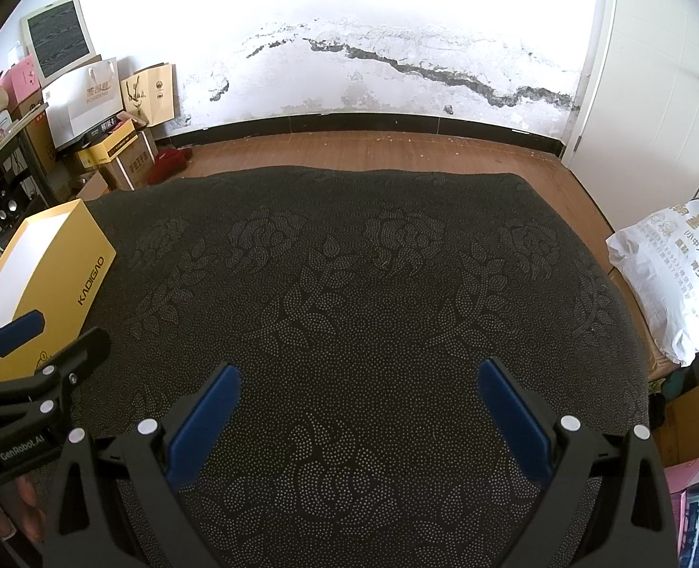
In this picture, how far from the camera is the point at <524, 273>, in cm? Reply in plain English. From where the picture was taken, the point at <524, 273> is about 29.0cm away.
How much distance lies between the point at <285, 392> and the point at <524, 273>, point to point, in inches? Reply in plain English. The vector from the point at <285, 392> to the point at <524, 273> has a length of 11.0in.
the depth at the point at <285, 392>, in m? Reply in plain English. The camera sees the point at <285, 392> at a depth of 0.227m.
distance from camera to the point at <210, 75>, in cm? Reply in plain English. The estimated depth of the point at <210, 75> from the camera is 114.2cm.
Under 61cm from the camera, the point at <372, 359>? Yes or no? Yes
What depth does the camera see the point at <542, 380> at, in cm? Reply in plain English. Looking through the camera, the point at <542, 380> is about 21.7cm away.
